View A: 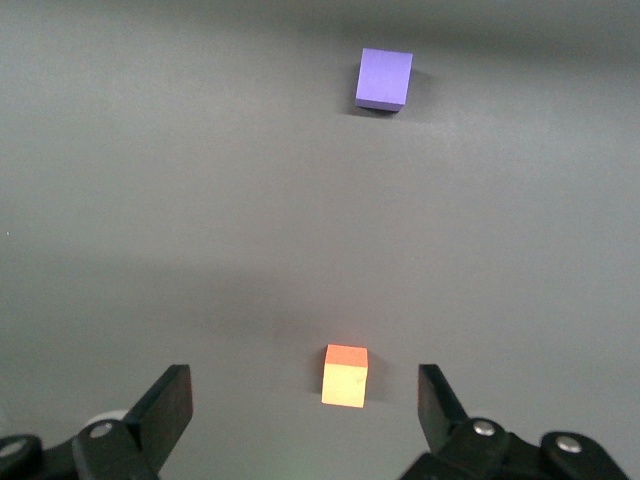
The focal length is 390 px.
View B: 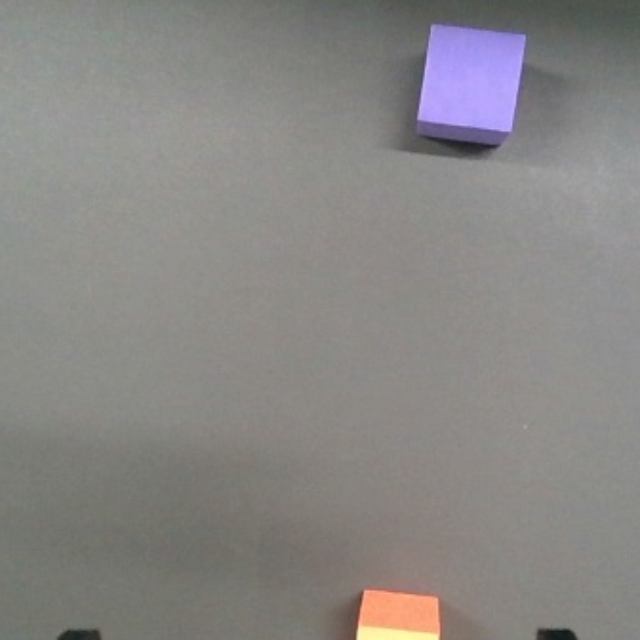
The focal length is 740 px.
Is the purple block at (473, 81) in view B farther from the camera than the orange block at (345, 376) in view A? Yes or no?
no
